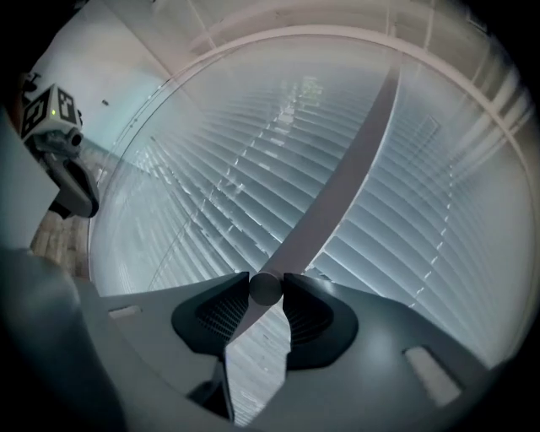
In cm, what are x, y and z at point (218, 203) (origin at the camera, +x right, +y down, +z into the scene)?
(-8.1, -1.5, 19.3)

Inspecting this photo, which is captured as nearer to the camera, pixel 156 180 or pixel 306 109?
pixel 306 109

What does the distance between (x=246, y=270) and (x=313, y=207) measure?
0.368 feet

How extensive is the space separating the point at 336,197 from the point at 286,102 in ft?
0.760

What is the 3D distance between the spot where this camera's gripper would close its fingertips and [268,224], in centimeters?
6.8

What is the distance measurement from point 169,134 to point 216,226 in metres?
0.416

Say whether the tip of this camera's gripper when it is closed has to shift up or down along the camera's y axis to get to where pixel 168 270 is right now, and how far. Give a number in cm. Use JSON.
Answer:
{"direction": "down", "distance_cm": 5.5}

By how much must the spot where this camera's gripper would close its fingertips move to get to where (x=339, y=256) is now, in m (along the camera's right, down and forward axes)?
(0.082, -0.007, 0.017)

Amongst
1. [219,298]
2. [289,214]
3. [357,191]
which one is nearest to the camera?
[219,298]

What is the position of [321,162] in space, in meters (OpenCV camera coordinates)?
(0.071, -0.069, 0.160)

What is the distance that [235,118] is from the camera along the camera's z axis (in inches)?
9.38

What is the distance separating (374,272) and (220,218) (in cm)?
21.2

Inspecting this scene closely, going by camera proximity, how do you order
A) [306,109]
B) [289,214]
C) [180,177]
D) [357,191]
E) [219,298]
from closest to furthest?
[219,298] < [357,191] < [289,214] < [306,109] < [180,177]

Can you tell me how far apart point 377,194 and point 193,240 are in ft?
0.890

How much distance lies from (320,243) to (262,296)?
0.244ft

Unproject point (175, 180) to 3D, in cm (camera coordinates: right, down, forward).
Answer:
(-21.0, -7.4, 24.5)

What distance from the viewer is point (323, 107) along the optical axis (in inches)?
7.22

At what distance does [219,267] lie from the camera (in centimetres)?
16.6

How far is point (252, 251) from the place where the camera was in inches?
6.24

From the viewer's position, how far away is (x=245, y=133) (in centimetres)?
21.6

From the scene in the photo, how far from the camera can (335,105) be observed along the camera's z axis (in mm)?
178

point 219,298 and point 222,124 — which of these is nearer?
point 219,298

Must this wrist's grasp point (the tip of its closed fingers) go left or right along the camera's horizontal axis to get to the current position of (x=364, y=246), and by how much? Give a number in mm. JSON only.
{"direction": "right", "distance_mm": 112}

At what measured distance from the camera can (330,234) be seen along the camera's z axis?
121mm

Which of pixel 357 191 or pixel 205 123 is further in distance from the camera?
pixel 205 123

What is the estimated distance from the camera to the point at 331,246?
0.417ft

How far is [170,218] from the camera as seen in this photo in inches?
8.71
